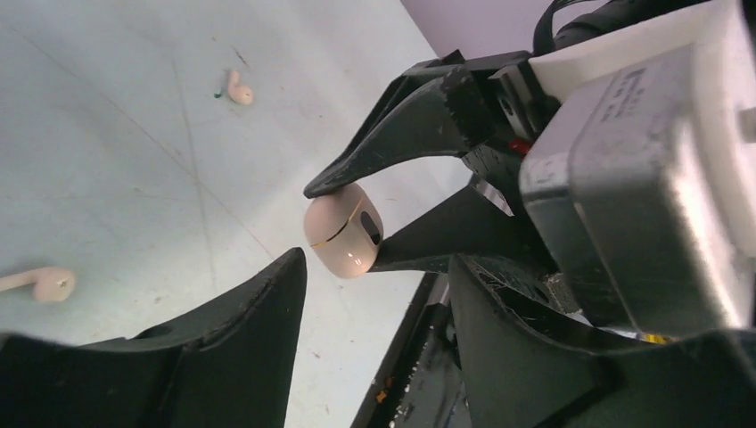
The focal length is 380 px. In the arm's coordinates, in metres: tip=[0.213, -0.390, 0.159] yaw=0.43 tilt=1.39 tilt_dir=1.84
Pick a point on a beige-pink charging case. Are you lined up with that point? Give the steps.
Beige-pink charging case: pixel (342, 218)
Spot straight below the gripper: (221, 316)
Gap right in the picture ≈ 0.006 m
Gap up in the picture ≈ 0.029 m
Picture right, in the arm's axes = (cos(yaw), sin(yaw)) = (cos(0.43), sin(0.43)) = (0.909, 0.417)
Picture up, in the arm's axes = (-sin(yaw), cos(yaw)) = (-0.417, 0.909)
Move = gap right × picture right + gap up × picture up = 0.006 × (0.909, 0.417) + 0.029 × (-0.417, 0.909) = (-0.007, 0.029) m
Target = tip + move = (0.213, -0.390) + (-0.007, 0.029) = (0.206, -0.361) m
Length of the move = √((-0.007)² + 0.029²) = 0.030 m
Lined up (within 0.02 m)? 0.030 ≥ 0.02, so no
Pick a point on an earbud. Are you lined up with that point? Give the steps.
Earbud: pixel (53, 280)
Spot straight below the gripper: (221, 316)
Gap right in the picture ≈ -0.089 m
Gap up in the picture ≈ 0.005 m
Picture right, in the arm's axes = (cos(yaw), sin(yaw)) = (cos(0.43), sin(0.43)) = (0.909, 0.417)
Picture up, in the arm's axes = (-sin(yaw), cos(yaw)) = (-0.417, 0.909)
Move = gap right × picture right + gap up × picture up = -0.089 × (0.909, 0.417) + 0.005 × (-0.417, 0.909) = (-0.083, -0.033) m
Target = tip + move = (0.213, -0.390) + (-0.083, -0.033) = (0.130, -0.423) m
Length of the move = √((-0.083)² + (-0.033)²) = 0.089 m
Lined up (within 0.02 m)? 0.089 ≥ 0.02, so no
